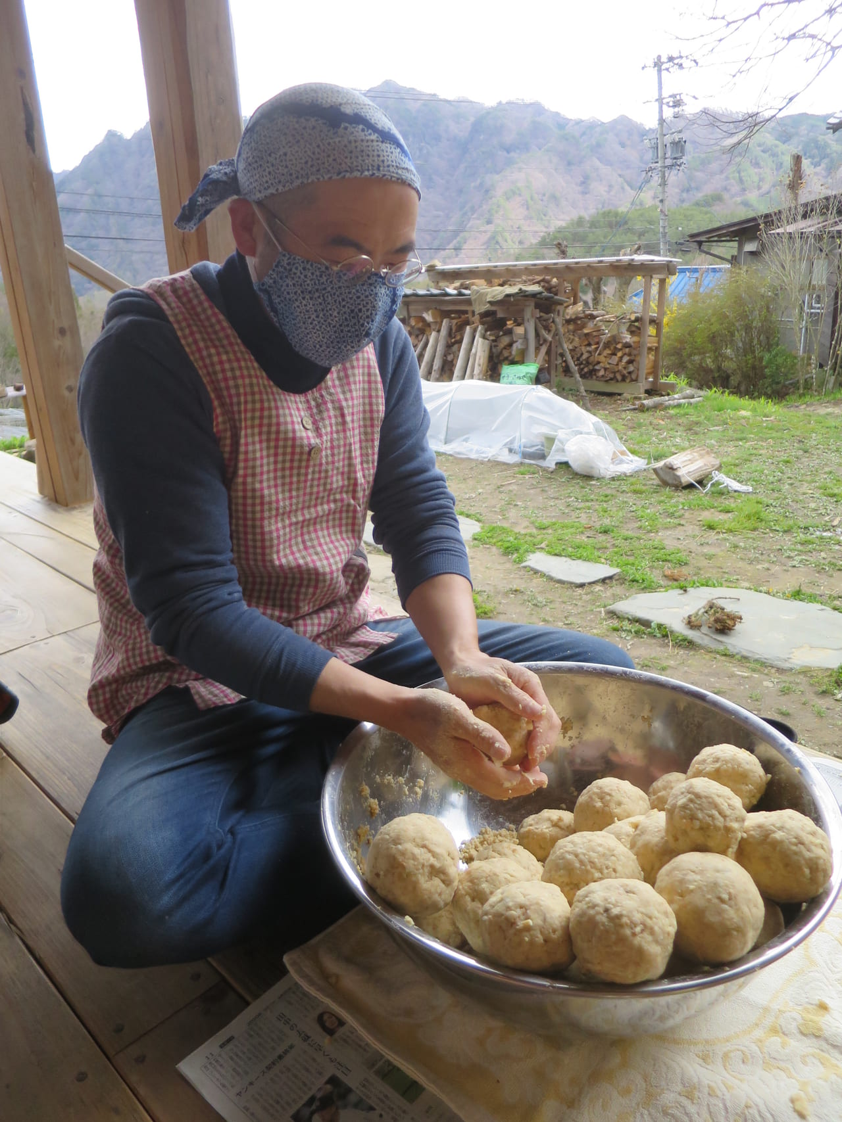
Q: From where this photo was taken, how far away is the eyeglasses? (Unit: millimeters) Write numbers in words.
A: nine hundred forty-four millimetres
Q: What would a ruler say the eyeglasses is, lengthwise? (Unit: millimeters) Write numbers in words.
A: one hundred seventy-one millimetres
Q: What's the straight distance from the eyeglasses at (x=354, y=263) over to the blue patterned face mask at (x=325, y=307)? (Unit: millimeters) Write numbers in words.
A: fifty-two millimetres
